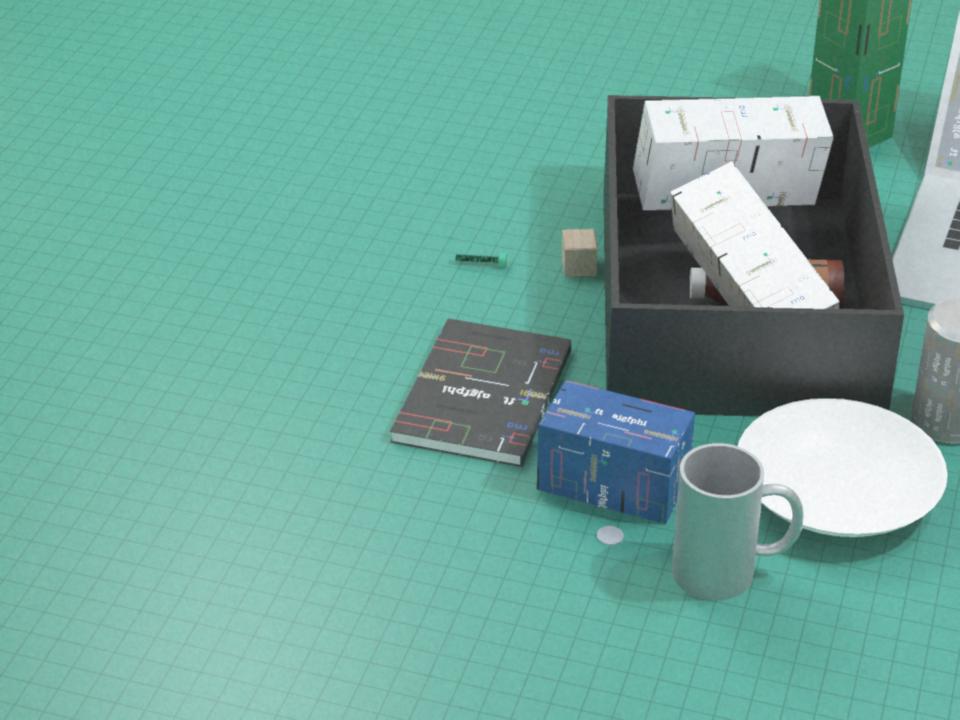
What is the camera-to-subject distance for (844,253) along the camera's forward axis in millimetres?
2091

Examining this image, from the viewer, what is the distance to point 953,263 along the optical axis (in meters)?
2.061

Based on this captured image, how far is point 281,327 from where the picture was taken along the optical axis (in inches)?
78.43

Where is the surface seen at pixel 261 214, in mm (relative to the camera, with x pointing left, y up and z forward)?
(232, 154, 2153)

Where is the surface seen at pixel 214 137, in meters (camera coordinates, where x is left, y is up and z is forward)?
(0.298, 0.250, 2.279)

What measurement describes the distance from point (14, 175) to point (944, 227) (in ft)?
3.275

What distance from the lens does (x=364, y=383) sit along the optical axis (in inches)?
75.63

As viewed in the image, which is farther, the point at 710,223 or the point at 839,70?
the point at 839,70

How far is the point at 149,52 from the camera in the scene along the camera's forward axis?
2.436m

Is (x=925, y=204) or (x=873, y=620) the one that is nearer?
(x=873, y=620)

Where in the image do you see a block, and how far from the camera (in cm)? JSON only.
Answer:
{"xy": [579, 252], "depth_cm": 204.3}

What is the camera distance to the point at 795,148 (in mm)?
2008

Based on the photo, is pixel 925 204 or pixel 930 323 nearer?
pixel 930 323

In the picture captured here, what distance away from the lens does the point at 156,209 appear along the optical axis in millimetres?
2161

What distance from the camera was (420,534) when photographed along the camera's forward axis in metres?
1.752

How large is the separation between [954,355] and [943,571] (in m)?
0.198

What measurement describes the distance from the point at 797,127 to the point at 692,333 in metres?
0.300

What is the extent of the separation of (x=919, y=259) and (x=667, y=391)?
36.3 centimetres
